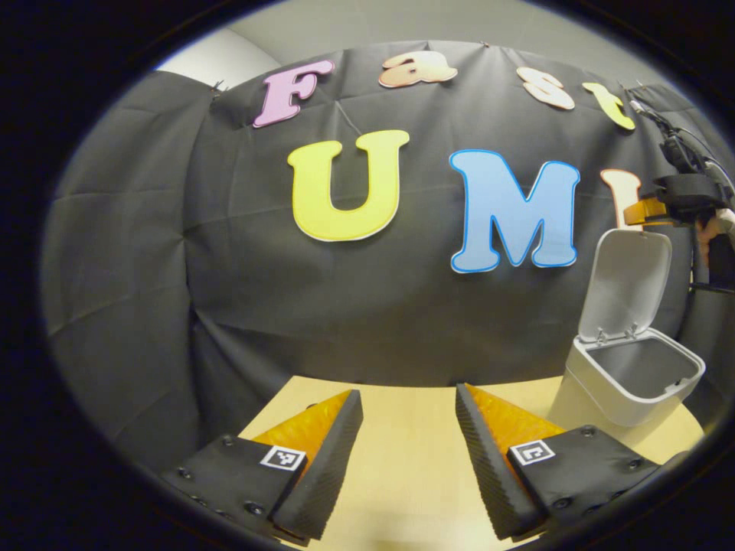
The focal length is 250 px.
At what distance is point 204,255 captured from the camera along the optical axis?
2.469ft

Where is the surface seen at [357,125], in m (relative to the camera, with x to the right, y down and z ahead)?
(-0.046, -0.473, 0.563)

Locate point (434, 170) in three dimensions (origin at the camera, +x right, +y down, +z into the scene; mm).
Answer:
(154, -293, 529)

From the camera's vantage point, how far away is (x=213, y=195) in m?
0.710

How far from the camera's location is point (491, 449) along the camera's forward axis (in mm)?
63

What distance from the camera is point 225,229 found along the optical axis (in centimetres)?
70.9

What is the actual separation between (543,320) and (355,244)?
536mm

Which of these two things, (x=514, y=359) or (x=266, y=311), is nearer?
(x=514, y=359)

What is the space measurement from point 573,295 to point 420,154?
0.576 meters

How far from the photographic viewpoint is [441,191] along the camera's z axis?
532 mm

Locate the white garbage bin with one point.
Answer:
[628, 379]

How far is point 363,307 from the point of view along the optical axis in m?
0.623

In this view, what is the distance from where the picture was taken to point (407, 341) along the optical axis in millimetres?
610

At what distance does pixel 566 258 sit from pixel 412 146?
20.08 inches

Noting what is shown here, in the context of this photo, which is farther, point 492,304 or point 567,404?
point 492,304

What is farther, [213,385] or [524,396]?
[213,385]

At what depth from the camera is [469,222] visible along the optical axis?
0.524 metres

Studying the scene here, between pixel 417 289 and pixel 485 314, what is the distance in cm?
18.5
